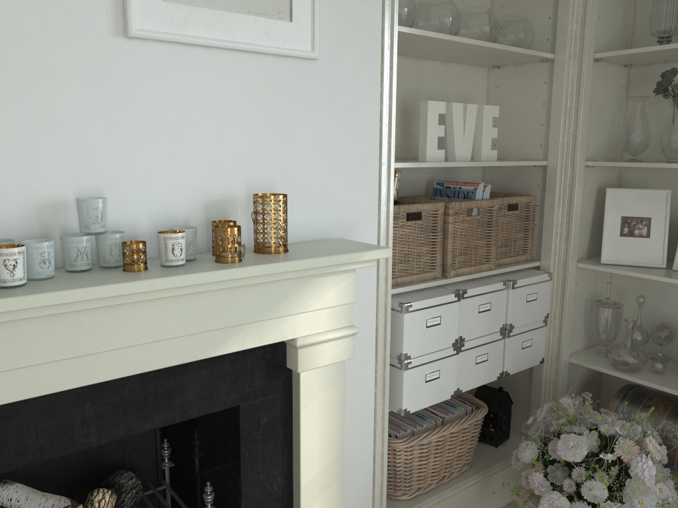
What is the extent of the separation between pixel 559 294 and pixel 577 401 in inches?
21.9

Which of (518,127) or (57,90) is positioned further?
(518,127)

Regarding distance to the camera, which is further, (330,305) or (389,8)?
(389,8)

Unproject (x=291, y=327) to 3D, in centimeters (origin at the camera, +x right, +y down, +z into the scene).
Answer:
(-11, 18, 142)

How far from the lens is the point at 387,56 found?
5.54 feet

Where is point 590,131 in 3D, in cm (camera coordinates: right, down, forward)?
(101, -49, 235)

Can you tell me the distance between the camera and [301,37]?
1494 mm

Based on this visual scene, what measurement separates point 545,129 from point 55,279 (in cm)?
192

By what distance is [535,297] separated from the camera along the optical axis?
229 cm

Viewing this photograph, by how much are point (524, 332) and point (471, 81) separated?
3.50 feet

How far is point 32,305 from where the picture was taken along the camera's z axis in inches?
39.3

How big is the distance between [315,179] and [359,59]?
0.36 metres

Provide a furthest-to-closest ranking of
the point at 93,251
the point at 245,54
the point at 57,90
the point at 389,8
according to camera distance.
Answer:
the point at 389,8 > the point at 245,54 > the point at 93,251 > the point at 57,90

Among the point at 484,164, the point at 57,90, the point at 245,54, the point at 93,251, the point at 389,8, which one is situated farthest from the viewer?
the point at 484,164

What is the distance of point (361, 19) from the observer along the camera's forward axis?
5.31ft

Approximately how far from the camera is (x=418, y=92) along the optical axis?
7.57 ft

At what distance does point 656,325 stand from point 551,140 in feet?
2.91

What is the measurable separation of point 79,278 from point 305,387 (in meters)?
0.63

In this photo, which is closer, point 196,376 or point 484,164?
point 196,376

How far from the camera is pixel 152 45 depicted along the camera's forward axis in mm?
1284

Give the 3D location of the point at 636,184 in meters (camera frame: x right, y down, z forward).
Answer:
(1.27, -0.29, 2.50)

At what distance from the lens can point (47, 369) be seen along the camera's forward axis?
1091 mm

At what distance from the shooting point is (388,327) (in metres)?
1.85
